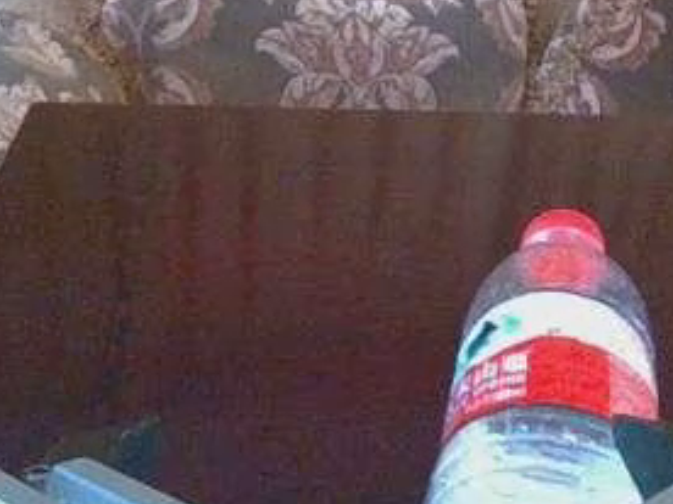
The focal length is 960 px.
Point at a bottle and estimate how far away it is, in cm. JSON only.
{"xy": [557, 356], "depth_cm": 26.6}
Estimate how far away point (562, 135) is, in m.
0.554
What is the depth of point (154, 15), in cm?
138.1
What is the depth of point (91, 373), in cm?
35.4
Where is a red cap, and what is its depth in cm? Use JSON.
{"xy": [557, 222], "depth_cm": 36.3}
